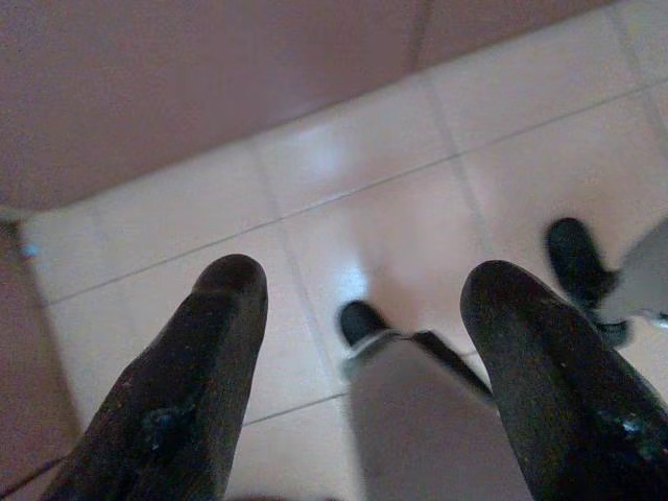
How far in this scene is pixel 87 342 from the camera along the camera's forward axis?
65.2 cm

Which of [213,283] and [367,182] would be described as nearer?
[213,283]

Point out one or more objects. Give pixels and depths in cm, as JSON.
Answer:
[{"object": "floor", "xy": [343, 188], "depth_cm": 63.9}]

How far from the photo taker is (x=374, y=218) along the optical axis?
0.637 metres

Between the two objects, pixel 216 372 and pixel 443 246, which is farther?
pixel 443 246

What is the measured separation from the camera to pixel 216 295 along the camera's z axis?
0.078m

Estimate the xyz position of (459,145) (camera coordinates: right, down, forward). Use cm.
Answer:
(18.3, -15.1, 62.7)

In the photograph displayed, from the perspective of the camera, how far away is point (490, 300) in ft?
0.297

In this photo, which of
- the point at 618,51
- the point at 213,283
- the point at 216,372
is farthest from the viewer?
the point at 618,51

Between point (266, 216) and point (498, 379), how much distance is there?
58.2cm

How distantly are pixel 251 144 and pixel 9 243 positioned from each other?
1.333 ft

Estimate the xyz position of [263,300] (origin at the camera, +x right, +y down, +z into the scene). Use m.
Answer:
(-0.018, 0.013, 0.102)

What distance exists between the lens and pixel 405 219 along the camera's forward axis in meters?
0.634

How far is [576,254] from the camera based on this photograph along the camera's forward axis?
0.571 metres

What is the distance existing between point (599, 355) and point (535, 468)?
2.3cm

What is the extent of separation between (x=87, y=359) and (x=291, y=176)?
0.428 meters

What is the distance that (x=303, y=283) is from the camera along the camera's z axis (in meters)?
0.644

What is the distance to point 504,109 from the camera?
622 mm
